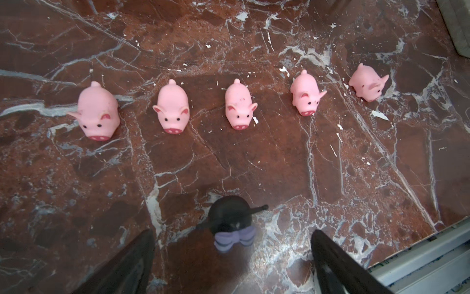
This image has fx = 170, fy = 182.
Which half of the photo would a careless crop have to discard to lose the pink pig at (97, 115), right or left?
left
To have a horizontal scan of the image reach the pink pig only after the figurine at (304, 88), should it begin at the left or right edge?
right
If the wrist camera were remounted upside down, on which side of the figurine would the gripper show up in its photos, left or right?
right
